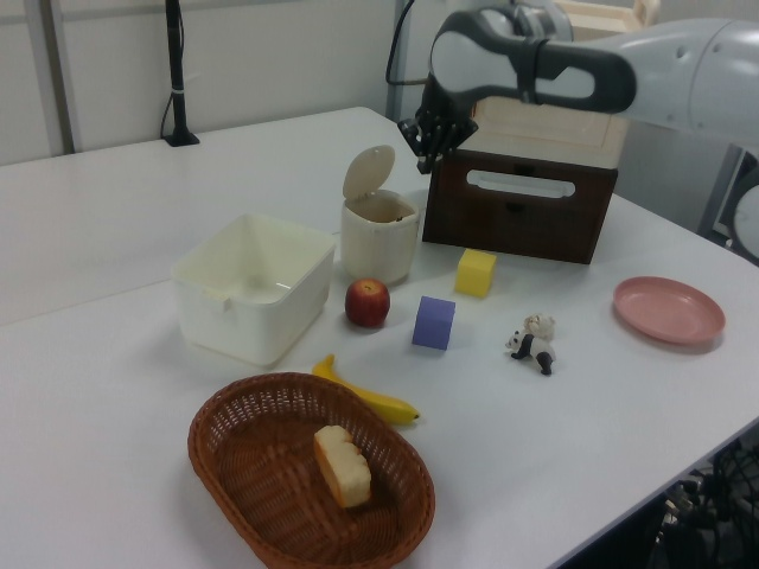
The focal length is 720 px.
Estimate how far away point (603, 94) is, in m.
0.709
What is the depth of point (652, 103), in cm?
70.0
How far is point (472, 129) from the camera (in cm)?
108.6
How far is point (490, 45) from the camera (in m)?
0.780
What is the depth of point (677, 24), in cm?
69.5
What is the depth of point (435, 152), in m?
1.098
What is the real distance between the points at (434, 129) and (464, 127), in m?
0.061
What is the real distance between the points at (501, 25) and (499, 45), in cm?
4.8
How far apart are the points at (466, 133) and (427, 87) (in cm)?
11.2
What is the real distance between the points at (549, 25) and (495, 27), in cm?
8.4
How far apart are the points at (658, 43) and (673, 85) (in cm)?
4.4
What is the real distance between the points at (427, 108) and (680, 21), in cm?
38.9
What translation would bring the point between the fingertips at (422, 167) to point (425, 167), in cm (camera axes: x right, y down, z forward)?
0.3, 0.3, -1.7
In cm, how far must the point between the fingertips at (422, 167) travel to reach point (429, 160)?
2.3
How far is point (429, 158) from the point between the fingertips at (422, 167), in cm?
3.4
